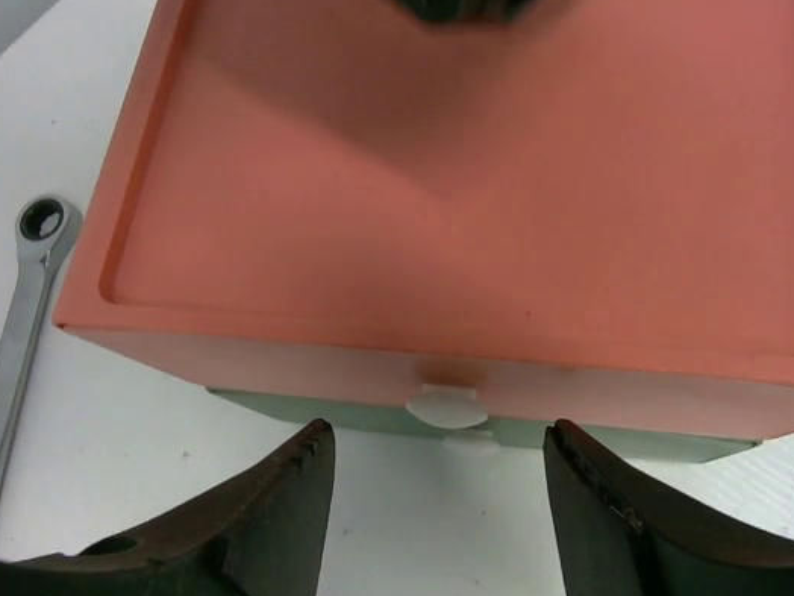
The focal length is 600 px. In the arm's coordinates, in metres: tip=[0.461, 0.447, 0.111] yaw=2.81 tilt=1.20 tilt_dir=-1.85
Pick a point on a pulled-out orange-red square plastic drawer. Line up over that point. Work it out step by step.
Pulled-out orange-red square plastic drawer: pixel (599, 210)
Where the gripper would land: (477, 486)
Offset right in the image ≈ 0.040 m
Offset up in the image ≈ 0.043 m
Image right, in the arm's axes = (cos(yaw), sin(yaw)) = (cos(2.81), sin(2.81)) = (-0.946, 0.326)
Image up, in the arm's axes = (-sin(yaw), cos(yaw)) = (-0.326, -0.946)
Move = offset right × image right + offset up × image up = 0.040 × (-0.946, 0.326) + 0.043 × (-0.326, -0.946) = (-0.052, -0.028) m
Target = tip + move = (0.461, 0.447) + (-0.052, -0.028) = (0.409, 0.419) m
Length of the move = √((-0.052)² + (-0.028)²) = 0.059 m
Lined up to begin with (within 0.02 m)? 0.059 ≥ 0.02, so no
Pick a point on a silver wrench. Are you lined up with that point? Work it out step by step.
Silver wrench: pixel (47, 225)
Where the gripper would land: (477, 486)
Offset right in the image ≈ -0.236 m
Offset up in the image ≈ 0.144 m
Image right, in the arm's axes = (cos(yaw), sin(yaw)) = (cos(2.81), sin(2.81)) = (-0.946, 0.326)
Image up, in the arm's axes = (-sin(yaw), cos(yaw)) = (-0.326, -0.946)
Move = offset right × image right + offset up × image up = -0.236 × (-0.946, 0.326) + 0.144 × (-0.326, -0.946) = (0.176, -0.213) m
Target = tip + move = (0.461, 0.447) + (0.176, -0.213) = (0.637, 0.234) m
Length of the move = √(0.176² + (-0.213)²) = 0.276 m
Lined up (within 0.02 m)? 0.276 ≥ 0.02, so no
